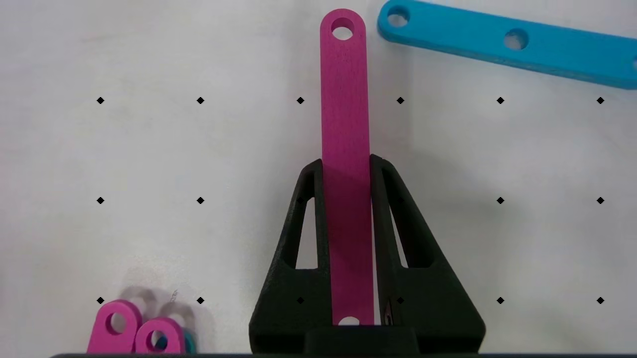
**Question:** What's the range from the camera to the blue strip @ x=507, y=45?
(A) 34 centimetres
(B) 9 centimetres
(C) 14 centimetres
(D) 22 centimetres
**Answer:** (C) 14 centimetres

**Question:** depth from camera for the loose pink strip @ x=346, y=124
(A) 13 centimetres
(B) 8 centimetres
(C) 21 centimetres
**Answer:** (A) 13 centimetres

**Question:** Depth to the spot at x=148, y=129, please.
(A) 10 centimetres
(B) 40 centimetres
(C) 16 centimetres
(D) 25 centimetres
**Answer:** (C) 16 centimetres

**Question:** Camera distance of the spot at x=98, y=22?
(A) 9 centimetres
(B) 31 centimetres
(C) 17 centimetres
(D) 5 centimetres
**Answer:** (C) 17 centimetres

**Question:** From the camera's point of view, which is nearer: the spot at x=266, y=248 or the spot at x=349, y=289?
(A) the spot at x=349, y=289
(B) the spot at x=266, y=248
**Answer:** (A) the spot at x=349, y=289

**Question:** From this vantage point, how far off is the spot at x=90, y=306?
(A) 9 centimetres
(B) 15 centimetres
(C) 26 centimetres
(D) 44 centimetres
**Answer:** (B) 15 centimetres

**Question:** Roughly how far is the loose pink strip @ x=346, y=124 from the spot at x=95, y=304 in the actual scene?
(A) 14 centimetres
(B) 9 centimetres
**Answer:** (A) 14 centimetres

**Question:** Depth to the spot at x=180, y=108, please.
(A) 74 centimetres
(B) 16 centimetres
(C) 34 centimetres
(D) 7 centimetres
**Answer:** (B) 16 centimetres

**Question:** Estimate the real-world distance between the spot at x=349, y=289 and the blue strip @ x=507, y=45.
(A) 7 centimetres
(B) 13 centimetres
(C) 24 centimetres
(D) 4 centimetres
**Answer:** (B) 13 centimetres

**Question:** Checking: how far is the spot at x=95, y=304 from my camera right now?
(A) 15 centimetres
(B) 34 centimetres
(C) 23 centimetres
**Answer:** (A) 15 centimetres

